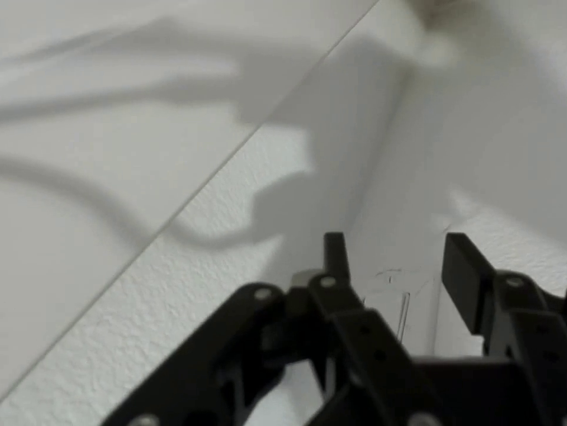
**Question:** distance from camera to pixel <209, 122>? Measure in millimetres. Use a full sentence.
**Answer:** Seen from the camera, pixel <209, 122> lies at a depth of 268 mm.

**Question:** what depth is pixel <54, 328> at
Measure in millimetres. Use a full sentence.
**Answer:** The range from the camera to pixel <54, 328> is 175 mm.

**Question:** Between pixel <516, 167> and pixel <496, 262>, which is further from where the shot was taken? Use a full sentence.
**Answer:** Depth comparison of pixel <496, 262> and pixel <516, 167>: the farther is pixel <516, 167>.

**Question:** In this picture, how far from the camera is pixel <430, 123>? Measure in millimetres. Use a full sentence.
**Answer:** Looking through the camera, pixel <430, 123> is about 522 mm away.

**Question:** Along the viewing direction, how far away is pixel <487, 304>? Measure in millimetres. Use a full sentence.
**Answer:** Looking through the camera, pixel <487, 304> is about 127 mm away.

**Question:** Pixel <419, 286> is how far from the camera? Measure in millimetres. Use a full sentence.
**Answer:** From the lens, pixel <419, 286> is about 300 mm away.

